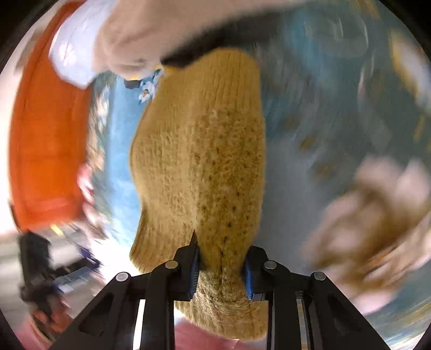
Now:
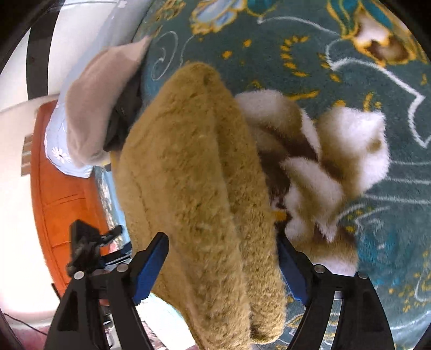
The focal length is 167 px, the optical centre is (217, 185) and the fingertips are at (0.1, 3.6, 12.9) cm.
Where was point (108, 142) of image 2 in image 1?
[174, 55]
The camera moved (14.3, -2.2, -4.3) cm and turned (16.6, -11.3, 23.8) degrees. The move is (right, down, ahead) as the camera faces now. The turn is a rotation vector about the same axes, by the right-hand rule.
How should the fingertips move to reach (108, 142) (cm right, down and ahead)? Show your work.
Match in image 1: (174, 55)
Lens distortion: too large to triangulate
Depth ≈ 25.7 cm
Right of the camera ≈ -20.4 cm
Down from the camera ≈ -8.2 cm
Offset = (right, down, depth) - fingertips = (-20.4, -8.2, 25.7) - (0.1, 3.6, 12.9) = (-20.5, -11.8, 12.8) cm
Between the fingers? no
